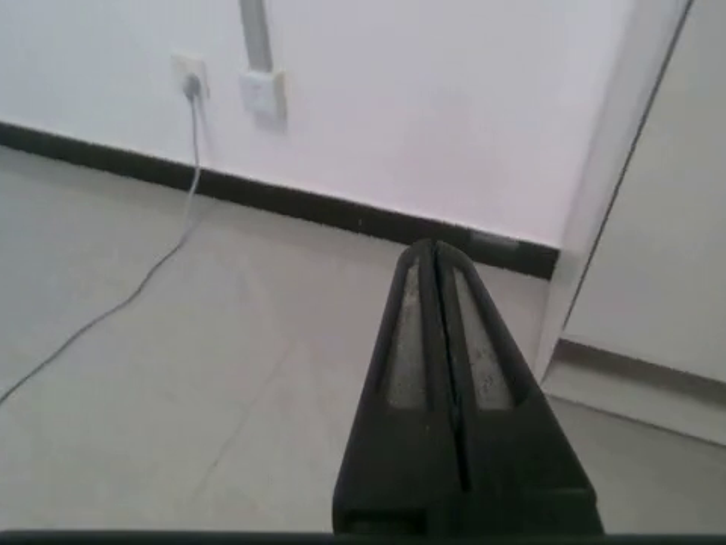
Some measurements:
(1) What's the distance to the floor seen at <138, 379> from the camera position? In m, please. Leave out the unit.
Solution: 0.677
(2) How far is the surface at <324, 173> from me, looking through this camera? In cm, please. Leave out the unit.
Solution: 81.6
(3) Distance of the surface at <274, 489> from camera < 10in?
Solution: no
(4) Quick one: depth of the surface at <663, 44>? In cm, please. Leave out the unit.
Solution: 34.2
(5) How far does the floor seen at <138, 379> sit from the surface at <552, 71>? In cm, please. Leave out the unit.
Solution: 67.0
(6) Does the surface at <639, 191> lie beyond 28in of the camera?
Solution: no
